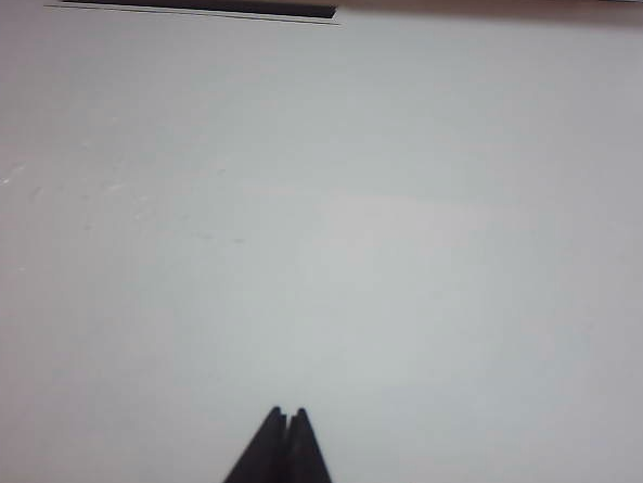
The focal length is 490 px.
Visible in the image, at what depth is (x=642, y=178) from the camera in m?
0.34

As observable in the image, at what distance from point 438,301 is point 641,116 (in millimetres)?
291

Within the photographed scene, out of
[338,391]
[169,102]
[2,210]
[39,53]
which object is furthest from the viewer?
[39,53]

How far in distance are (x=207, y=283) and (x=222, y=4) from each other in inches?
20.06

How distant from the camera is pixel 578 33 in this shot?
0.56 m

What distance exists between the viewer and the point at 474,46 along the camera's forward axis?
0.54 m

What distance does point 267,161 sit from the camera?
371mm

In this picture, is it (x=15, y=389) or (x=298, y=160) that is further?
(x=298, y=160)

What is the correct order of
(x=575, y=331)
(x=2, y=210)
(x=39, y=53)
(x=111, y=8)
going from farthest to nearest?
1. (x=111, y=8)
2. (x=39, y=53)
3. (x=2, y=210)
4. (x=575, y=331)

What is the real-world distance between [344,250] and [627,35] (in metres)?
0.49

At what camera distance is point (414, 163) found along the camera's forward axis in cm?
36.5

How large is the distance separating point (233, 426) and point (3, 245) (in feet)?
0.64

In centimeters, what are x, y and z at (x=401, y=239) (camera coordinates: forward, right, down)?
(30.2, 4.9, -0.1)

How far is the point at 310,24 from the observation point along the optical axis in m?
0.60

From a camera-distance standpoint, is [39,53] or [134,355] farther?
[39,53]

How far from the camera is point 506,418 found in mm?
214

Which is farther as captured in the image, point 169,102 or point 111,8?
point 111,8

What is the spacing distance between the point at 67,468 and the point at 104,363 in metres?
0.05

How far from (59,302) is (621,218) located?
339 millimetres

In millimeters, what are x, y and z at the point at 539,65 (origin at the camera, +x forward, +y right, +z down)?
(495, 221, -178)

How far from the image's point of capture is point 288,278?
279 millimetres

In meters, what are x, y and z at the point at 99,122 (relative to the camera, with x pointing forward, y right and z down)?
(0.421, -0.186, -0.100)

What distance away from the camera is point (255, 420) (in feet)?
0.71
